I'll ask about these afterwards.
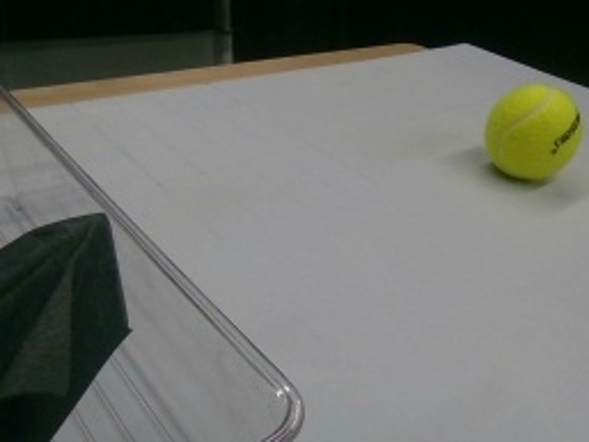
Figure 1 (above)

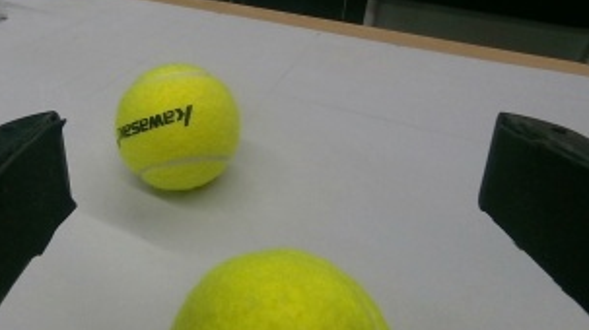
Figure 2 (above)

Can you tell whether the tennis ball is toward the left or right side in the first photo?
right
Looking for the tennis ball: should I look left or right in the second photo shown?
left
